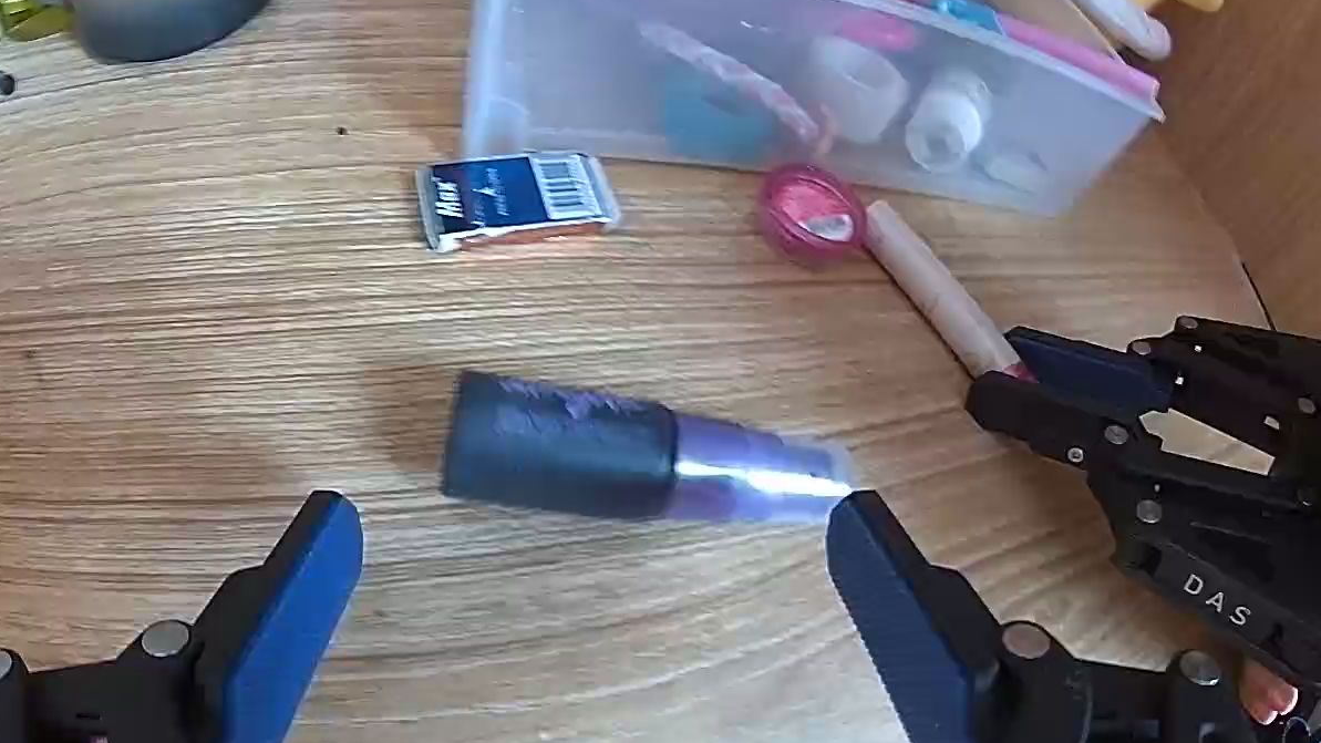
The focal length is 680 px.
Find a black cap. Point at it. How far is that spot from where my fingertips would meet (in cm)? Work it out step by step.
Where the fingertips would meet: pixel (593, 497), depth: about 13.1 cm
Black cap: pixel (627, 456), depth: about 12.6 cm
Ahead = object depth - fingertip depth = 12.6 - 13.1 = -0.5 cm
Right of the fingertips: about 0.6 cm
Down from the fingertips: about -0.9 cm
Distance = sqrt(ahead^2 + right^2 + down^2) = sqrt((-0.5)^2 + 0.6^2 + (-0.9)^2) = 1.2 cm
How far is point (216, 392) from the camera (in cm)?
14.0
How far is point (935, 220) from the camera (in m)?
0.226
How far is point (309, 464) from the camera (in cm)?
13.7
